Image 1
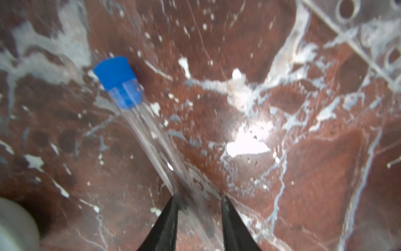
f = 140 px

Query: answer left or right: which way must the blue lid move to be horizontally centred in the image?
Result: right
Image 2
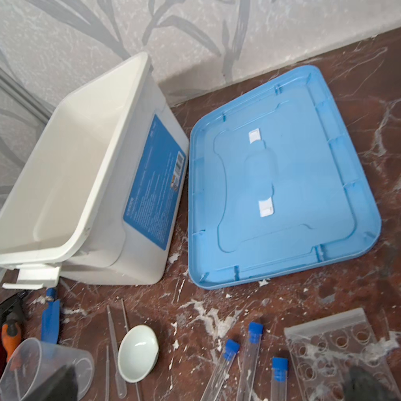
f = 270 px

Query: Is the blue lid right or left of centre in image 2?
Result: right
